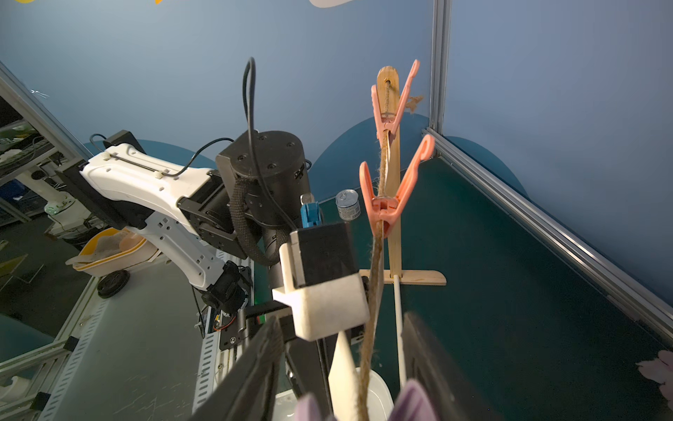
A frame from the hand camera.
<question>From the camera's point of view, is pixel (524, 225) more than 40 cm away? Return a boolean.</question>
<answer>true</answer>
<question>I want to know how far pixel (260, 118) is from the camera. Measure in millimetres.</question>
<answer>666</answer>
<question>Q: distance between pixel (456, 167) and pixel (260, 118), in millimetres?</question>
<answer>630</answer>
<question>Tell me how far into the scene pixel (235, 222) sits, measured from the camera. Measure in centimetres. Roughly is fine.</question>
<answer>23</answer>
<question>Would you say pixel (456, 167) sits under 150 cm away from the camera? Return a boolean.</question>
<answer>true</answer>
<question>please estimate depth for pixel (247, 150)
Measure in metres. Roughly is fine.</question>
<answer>0.21</answer>
